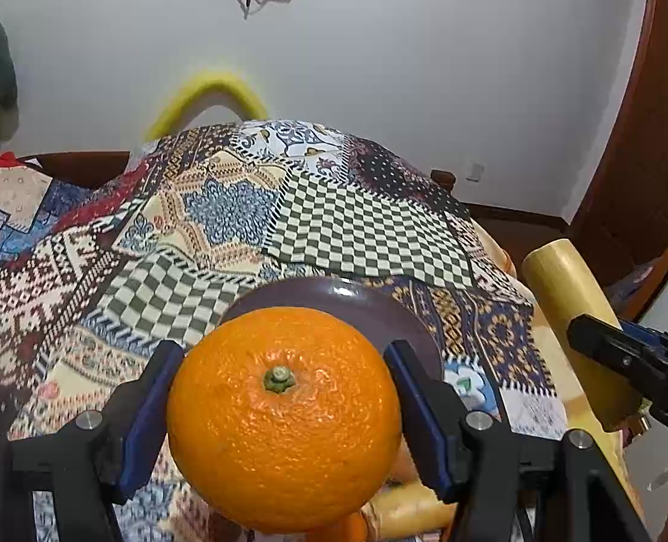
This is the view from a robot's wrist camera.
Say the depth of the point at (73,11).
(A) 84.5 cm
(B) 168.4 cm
(A) 84.5 cm
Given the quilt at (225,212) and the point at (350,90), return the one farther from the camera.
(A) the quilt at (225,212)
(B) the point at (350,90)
(B) the point at (350,90)
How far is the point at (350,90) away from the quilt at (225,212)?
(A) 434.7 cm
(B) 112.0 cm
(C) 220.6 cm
(B) 112.0 cm
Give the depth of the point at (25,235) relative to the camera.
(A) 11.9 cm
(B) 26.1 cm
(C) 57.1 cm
(C) 57.1 cm
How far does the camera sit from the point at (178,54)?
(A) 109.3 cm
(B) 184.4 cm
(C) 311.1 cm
(A) 109.3 cm
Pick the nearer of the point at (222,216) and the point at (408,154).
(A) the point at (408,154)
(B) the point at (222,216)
(B) the point at (222,216)
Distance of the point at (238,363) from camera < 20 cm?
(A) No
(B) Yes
(B) Yes
